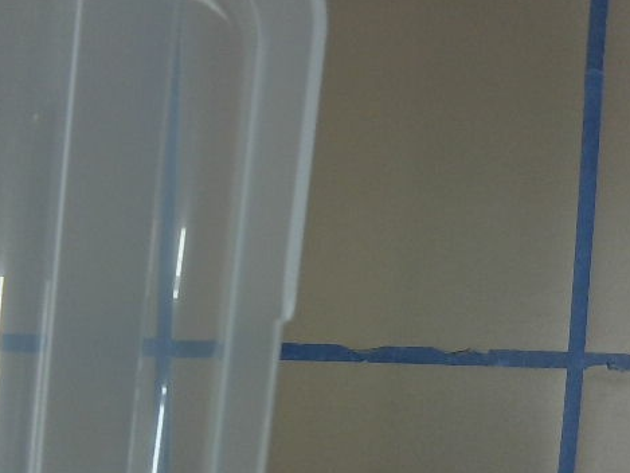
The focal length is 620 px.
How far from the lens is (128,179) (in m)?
0.340

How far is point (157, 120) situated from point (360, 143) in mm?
111

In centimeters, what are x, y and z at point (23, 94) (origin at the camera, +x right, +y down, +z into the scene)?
(-15.6, -7.6, 33.4)

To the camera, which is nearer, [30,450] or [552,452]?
[30,450]

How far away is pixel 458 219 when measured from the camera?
35.4 centimetres

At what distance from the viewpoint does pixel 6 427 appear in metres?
0.339

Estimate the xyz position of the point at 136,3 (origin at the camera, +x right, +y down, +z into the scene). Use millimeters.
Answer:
(-95, -124, 337)

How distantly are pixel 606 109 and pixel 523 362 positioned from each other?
5.88 inches

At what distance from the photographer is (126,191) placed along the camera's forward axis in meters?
0.340

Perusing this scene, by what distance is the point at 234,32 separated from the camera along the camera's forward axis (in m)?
0.341

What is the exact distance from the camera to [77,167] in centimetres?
33.7

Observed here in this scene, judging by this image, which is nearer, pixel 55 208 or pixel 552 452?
pixel 55 208

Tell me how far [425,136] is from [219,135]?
113 millimetres

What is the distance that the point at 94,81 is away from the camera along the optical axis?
1.104 feet

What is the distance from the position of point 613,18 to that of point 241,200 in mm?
229

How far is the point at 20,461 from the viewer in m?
0.340

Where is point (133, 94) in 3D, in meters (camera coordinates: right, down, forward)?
(-0.098, -0.076, 0.338)

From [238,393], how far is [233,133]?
145 mm

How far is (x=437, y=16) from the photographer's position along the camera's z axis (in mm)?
349

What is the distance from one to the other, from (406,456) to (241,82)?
230 millimetres
